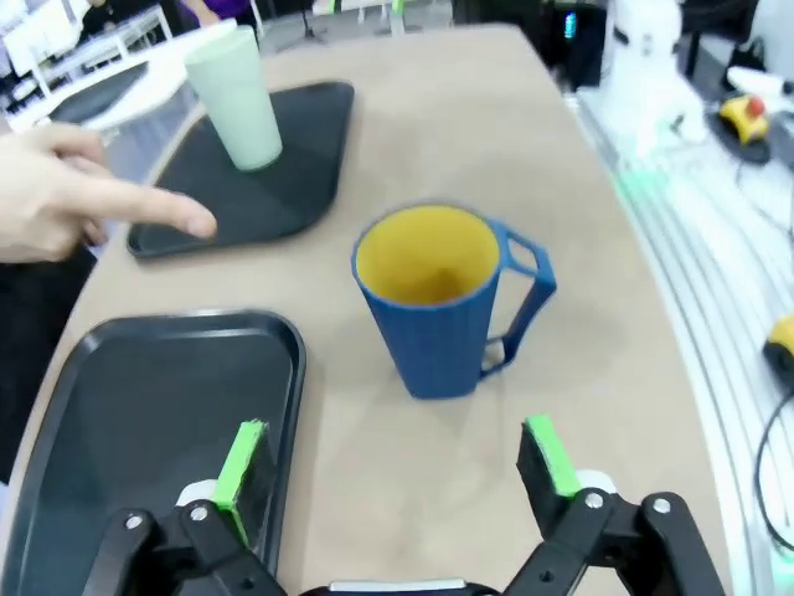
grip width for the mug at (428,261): 10.2 cm.
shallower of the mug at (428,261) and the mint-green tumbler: The mug.
